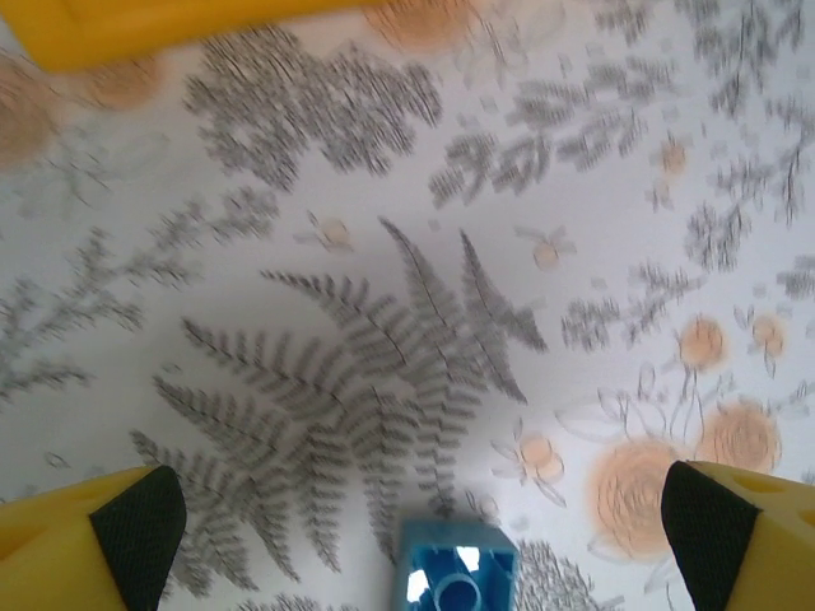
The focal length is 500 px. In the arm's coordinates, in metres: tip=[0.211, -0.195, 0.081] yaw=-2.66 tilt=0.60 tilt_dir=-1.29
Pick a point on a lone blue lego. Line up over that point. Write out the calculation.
Lone blue lego: at (455, 565)
Going straight down, the gripper lands at: (391, 439)
Gap right in the image ≈ 0.016 m
Gap up in the image ≈ -0.033 m
Image right, in the arm's axes = (cos(yaw), sin(yaw)) = (cos(-2.66), sin(-2.66)) = (-0.886, -0.463)
Image up, in the arm's axes = (-sin(yaw), cos(yaw)) = (0.463, -0.886)
Move = gap right × image right + gap up × image up = 0.016 × (-0.886, -0.463) + (-0.033) × (0.463, -0.886) = (-0.029, 0.022) m
Goal = tip + move = (0.211, -0.195) + (-0.029, 0.022) = (0.182, -0.173) m
Distance to move = √((-0.029)² + 0.022²) = 0.036 m
Lined up already (within 0.02 m)? 0.036 ≥ 0.02, so no
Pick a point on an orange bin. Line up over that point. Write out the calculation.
Orange bin: at (154, 26)
Going straight down, the gripper lands at: (391, 439)
Gap right in the image ≈ -0.064 m
Gap up in the image ≈ 0.111 m
Image right, in the arm's axes = (cos(yaw), sin(yaw)) = (cos(-2.66), sin(-2.66)) = (-0.886, -0.463)
Image up, in the arm's axes = (-sin(yaw), cos(yaw)) = (0.463, -0.886)
Move = gap right × image right + gap up × image up = -0.064 × (-0.886, -0.463) + 0.111 × (0.463, -0.886) = (0.108, -0.069) m
Goal = tip + move = (0.211, -0.195) + (0.108, -0.069) = (0.319, -0.264) m
Distance to move = √(0.108² + (-0.069)²) = 0.128 m
Lined up already (within 0.02 m)? 0.128 ≥ 0.02, so no
